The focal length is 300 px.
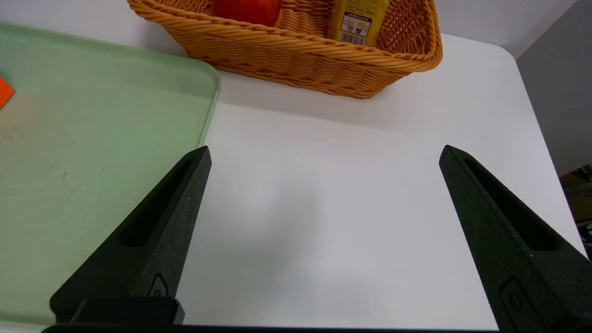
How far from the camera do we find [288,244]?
0.26m

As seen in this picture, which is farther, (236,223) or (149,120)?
(149,120)

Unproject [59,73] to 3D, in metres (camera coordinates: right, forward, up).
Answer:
(-0.247, 0.307, 0.098)

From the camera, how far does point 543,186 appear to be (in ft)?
1.11

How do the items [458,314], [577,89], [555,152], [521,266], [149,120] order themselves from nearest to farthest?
[521,266], [458,314], [149,120], [577,89], [555,152]

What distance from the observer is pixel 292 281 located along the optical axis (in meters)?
0.25

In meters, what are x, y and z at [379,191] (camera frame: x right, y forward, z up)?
(0.081, 0.301, -0.023)

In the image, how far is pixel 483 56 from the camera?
1.453 feet

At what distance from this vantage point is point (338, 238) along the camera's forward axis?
0.27 m

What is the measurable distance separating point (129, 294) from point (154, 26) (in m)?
0.39

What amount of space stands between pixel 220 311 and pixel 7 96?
28.4cm

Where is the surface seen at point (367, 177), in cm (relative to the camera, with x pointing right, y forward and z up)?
(7.1, 30.7, -0.9)

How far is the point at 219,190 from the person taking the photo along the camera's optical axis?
27.6 cm

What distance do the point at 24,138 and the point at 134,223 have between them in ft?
0.92

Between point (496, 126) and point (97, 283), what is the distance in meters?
0.43

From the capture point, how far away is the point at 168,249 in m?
0.08

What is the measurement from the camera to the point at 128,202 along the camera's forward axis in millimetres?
255

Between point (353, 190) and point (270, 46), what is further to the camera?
point (353, 190)

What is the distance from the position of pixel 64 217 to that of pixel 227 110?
0.564ft

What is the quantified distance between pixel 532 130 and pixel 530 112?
1.29 inches

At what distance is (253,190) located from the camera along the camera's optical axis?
28.1 cm

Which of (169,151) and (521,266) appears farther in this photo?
(169,151)

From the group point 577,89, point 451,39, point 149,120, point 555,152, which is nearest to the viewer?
point 149,120
